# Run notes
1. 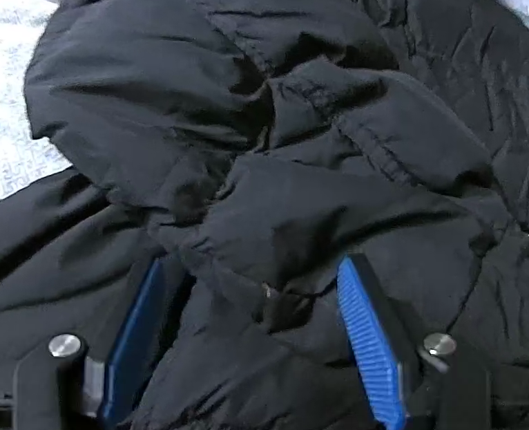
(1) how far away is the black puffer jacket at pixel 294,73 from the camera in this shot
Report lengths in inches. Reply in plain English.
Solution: 8.3 inches or so.
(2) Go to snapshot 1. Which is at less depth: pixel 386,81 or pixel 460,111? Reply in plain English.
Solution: That's pixel 386,81.
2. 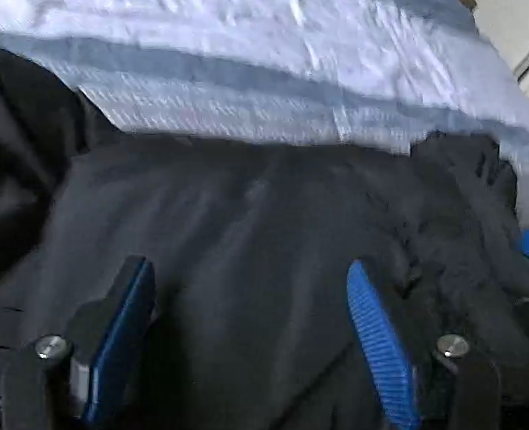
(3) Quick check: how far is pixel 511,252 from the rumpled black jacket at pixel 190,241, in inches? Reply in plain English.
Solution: Looks like 7.1 inches.
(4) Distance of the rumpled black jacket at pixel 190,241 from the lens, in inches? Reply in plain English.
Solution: Its depth is about 6.3 inches.
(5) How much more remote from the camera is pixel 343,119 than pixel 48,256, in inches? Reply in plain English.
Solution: By about 12.0 inches.
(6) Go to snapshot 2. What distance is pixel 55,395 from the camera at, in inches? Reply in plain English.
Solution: It's roughly 2.5 inches from the lens.
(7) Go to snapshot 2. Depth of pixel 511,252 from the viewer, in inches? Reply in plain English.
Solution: Somewhere near 8.6 inches.
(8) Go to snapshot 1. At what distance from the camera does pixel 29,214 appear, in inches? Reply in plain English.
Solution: The depth is 7.4 inches.
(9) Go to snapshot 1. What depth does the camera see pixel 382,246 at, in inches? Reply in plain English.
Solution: It's roughly 7.1 inches from the lens.
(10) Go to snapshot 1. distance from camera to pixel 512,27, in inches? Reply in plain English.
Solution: 15.4 inches, roughly.
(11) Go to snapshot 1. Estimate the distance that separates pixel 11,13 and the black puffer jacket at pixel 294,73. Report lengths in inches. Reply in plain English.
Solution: The distance is about 9.2 inches.
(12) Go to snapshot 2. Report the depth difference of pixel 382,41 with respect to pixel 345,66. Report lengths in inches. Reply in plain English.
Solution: 3.9 inches behind.
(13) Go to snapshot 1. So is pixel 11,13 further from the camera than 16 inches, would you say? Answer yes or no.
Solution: no
